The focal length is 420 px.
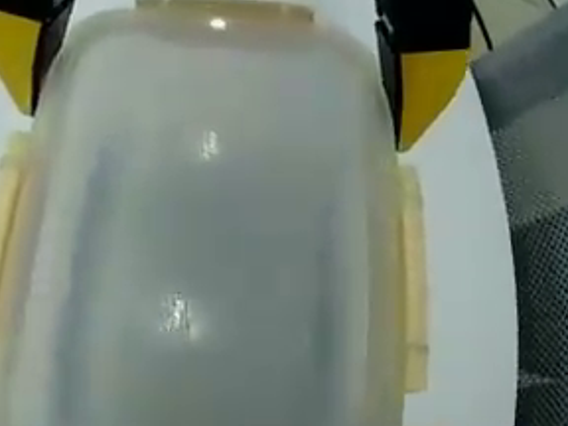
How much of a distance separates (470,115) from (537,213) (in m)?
0.07

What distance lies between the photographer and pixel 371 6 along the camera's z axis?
251mm

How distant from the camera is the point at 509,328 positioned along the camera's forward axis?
188 millimetres

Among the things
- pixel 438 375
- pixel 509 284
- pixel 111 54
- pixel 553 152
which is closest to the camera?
pixel 111 54

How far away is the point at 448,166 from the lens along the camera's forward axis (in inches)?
8.41

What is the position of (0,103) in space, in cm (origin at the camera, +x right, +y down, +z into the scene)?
(-14.6, -6.2, 17.9)

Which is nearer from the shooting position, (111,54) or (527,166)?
(111,54)

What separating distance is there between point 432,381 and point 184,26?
0.17 metres

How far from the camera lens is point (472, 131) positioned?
8.96 inches

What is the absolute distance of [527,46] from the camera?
23.0 centimetres

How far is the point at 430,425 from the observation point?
0.536 feet

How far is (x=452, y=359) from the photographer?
0.18 m

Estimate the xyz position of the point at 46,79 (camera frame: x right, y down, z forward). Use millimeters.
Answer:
(-72, -44, 112)

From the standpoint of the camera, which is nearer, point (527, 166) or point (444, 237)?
point (444, 237)

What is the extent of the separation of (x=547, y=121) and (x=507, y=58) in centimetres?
5.1

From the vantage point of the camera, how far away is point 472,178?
215 millimetres

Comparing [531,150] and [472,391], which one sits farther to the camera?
[531,150]

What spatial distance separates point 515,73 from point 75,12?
28.2cm

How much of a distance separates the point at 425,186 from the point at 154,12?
0.494 feet

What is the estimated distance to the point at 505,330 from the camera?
7.35 inches

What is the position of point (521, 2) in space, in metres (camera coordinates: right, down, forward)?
(1.310, -1.104, 1.750)

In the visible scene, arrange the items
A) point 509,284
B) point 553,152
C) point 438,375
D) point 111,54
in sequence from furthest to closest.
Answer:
point 553,152 → point 509,284 → point 438,375 → point 111,54
